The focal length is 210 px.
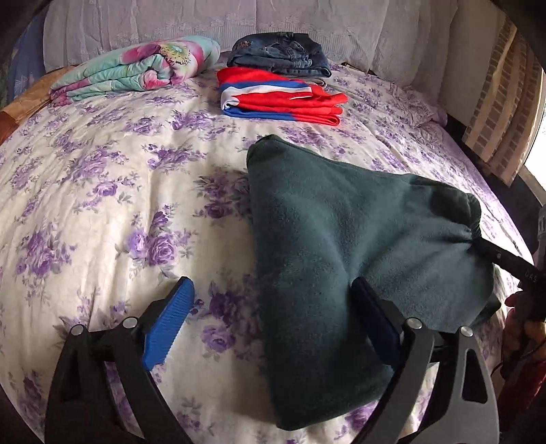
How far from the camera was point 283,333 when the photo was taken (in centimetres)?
8.3

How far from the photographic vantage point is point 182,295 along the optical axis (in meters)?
0.090

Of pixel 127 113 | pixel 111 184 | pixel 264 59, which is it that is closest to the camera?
pixel 111 184

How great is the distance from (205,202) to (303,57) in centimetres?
42.5

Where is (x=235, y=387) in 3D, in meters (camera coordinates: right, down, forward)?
(-0.016, 0.075, 0.074)

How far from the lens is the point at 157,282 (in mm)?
103

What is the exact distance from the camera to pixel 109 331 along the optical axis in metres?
0.056

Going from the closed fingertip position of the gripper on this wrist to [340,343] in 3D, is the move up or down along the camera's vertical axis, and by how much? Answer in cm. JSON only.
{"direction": "down", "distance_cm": 1.8}

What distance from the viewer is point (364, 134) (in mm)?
340

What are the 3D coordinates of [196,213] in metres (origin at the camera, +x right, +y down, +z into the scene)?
(-0.053, -0.008, 0.143)

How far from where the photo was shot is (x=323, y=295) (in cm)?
9.0

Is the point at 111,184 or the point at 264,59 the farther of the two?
the point at 264,59

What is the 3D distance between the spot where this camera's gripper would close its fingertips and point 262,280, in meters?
0.027

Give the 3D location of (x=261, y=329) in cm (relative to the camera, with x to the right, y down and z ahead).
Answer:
(-0.5, 5.4, 9.7)

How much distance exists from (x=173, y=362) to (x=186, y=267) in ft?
0.183

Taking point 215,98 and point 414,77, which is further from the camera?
point 414,77

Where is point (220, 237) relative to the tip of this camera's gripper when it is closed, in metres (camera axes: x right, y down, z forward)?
(-0.033, -0.026, 0.003)

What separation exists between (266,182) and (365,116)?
508 millimetres

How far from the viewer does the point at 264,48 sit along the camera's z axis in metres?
0.340

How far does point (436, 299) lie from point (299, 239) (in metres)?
0.110

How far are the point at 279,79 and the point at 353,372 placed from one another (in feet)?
1.478

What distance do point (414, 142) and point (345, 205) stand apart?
0.502 metres

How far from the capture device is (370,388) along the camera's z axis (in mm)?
67

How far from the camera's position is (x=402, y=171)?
0.272 metres

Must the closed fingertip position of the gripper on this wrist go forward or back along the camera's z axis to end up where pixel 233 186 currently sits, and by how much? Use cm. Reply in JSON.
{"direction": "forward", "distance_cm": 3.9}

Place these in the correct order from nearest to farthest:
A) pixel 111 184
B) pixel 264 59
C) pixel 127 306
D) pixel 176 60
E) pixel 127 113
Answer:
1. pixel 127 306
2. pixel 111 184
3. pixel 127 113
4. pixel 176 60
5. pixel 264 59

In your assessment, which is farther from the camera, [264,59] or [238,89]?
[264,59]
